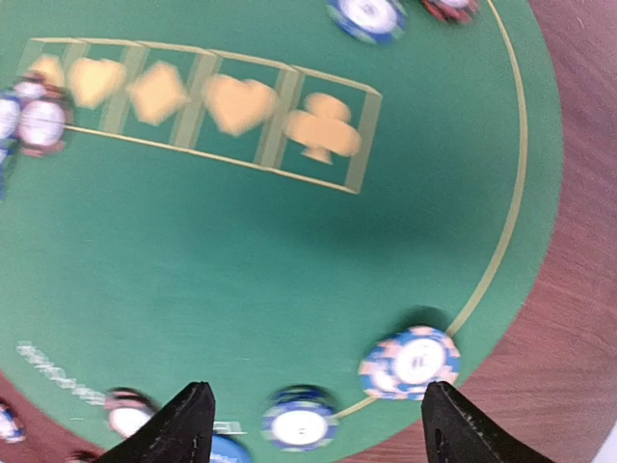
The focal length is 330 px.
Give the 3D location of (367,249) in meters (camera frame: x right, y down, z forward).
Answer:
(0.028, 0.010, 0.166)

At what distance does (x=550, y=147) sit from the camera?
16.9 centimetres

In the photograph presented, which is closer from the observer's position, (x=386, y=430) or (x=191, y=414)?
(x=191, y=414)

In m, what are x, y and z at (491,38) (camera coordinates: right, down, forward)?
(0.111, -0.120, 0.160)

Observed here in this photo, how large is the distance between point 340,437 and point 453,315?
10.2 cm

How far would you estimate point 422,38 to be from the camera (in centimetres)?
15.7

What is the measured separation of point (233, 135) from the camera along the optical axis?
0.156 m

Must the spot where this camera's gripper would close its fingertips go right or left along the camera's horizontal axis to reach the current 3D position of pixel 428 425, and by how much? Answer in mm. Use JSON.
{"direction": "right", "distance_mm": 36}

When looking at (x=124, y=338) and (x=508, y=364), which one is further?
(x=508, y=364)

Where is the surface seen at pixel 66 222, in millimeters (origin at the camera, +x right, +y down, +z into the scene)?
(-143, -4, 152)

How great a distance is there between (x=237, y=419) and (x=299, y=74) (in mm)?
196

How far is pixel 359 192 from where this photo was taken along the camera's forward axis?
0.534 feet

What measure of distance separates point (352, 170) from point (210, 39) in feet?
0.343

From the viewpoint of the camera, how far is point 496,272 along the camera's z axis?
0.568ft

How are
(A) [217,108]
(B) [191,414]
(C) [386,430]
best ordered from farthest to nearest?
(C) [386,430], (A) [217,108], (B) [191,414]

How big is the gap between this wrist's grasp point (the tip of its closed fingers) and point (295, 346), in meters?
0.077

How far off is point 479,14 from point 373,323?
200 mm

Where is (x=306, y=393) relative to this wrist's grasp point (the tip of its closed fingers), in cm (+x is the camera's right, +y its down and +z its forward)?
(-0.6, 3.7, 7.5)

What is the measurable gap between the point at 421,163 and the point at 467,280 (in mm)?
71

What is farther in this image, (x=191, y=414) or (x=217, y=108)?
(x=217, y=108)

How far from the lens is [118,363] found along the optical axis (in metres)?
0.161

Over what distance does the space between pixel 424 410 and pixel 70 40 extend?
26.4 cm

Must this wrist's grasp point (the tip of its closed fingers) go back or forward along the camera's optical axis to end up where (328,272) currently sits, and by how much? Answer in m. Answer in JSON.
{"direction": "forward", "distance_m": 0.073}

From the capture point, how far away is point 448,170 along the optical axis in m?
0.165

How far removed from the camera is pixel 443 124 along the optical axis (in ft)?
0.534

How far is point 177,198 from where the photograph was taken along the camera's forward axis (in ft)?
0.513

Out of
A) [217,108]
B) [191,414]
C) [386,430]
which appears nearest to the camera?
[191,414]
